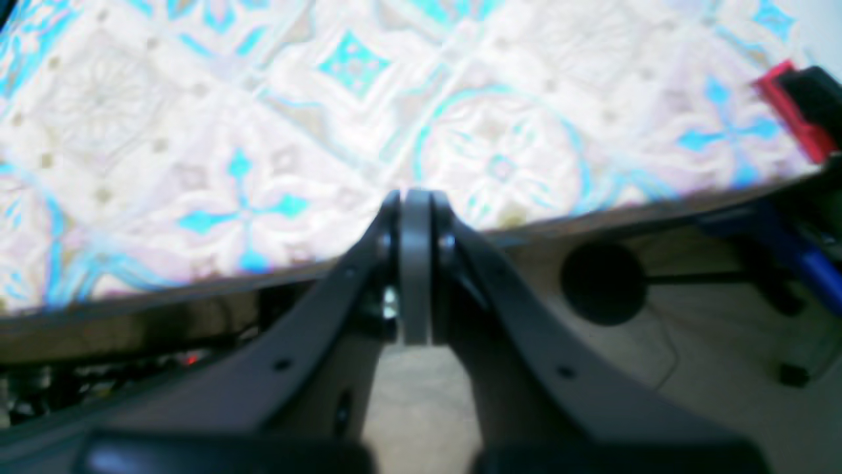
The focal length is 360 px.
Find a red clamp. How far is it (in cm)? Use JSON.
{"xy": [790, 105], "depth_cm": 20.5}
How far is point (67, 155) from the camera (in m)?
0.168
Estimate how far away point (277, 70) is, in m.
0.182
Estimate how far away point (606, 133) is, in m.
0.194
